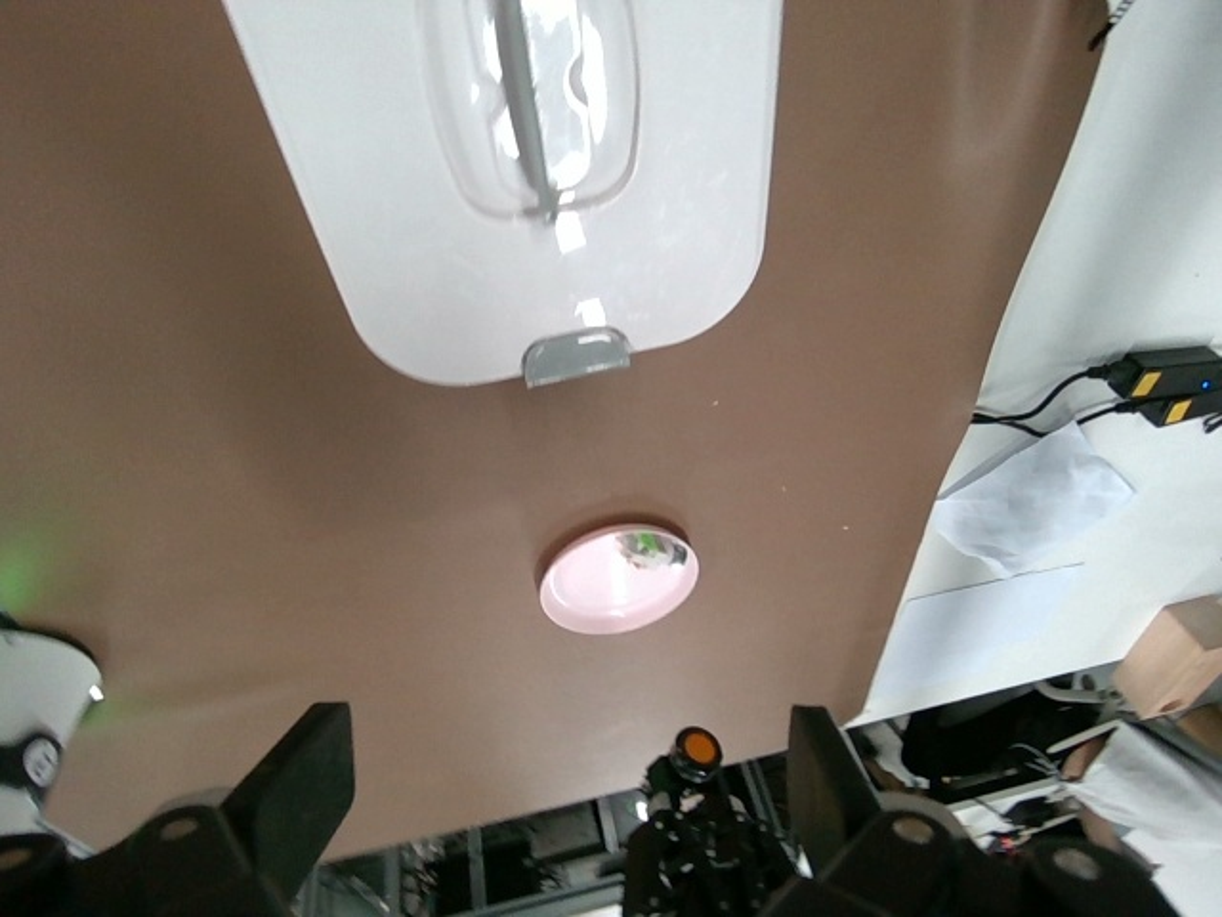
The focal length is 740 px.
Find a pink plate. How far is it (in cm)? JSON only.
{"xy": [615, 579], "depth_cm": 84.3}
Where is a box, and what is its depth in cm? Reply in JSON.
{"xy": [380, 228], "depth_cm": 36.7}
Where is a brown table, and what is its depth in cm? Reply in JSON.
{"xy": [231, 554], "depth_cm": 69.9}
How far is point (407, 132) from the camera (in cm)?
33.9
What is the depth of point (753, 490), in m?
0.81
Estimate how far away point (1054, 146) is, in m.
0.59
